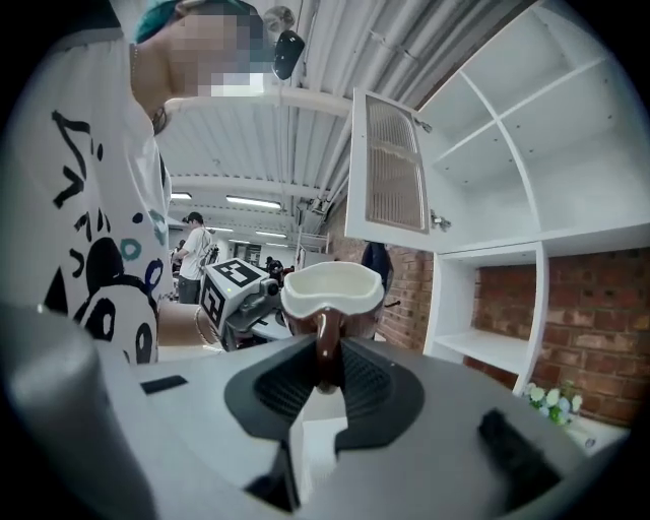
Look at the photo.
Q: Camera-to-spot at pixel (x=396, y=328) range? I need it in metres.
A: The scene depth at the spot at pixel (x=396, y=328) is 0.96m.
Q: the depth at the spot at pixel (x=196, y=193)? I need it in metres.
A: In camera coordinates, the spot at pixel (x=196, y=193) has a depth of 3.21m.
Q: Taking the spot at pixel (x=209, y=187) as the closer one, how much farther is the spot at pixel (x=267, y=246)? I need it in metres.
A: Along the optical axis, the spot at pixel (x=267, y=246) is offset behind the spot at pixel (x=209, y=187) by 1.43m.
